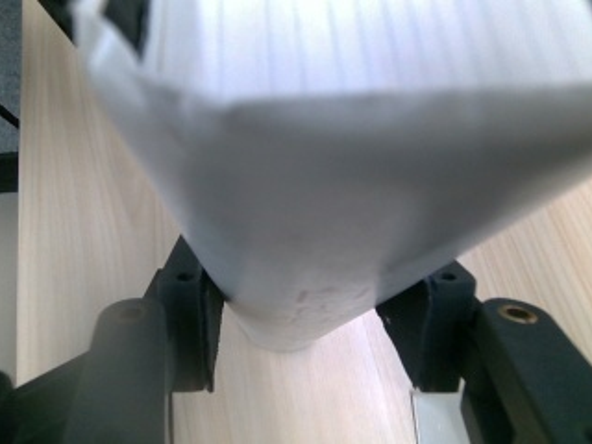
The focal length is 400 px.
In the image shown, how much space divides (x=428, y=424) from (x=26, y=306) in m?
0.23

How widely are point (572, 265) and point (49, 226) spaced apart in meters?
0.31

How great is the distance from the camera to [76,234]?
231mm

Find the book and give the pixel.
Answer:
[315, 185]

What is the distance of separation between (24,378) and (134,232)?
96mm

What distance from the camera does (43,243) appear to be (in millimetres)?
228

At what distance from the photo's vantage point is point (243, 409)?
20.6cm

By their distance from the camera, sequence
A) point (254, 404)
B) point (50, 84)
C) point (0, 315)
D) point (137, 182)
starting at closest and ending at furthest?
point (254, 404)
point (137, 182)
point (50, 84)
point (0, 315)

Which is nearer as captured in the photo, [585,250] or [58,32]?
[585,250]

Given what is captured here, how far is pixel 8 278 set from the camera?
0.31m

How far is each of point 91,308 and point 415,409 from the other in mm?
182

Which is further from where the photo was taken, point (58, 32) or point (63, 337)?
point (58, 32)

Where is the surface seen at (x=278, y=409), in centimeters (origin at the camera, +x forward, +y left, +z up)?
(20.7, 0.9, -9.7)

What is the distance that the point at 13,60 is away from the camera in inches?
41.45

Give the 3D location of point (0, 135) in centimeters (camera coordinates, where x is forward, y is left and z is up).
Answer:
(97.1, 76.2, 22.3)

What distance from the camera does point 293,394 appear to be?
0.691ft

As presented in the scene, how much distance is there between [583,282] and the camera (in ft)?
0.80

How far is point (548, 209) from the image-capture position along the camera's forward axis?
0.851 ft
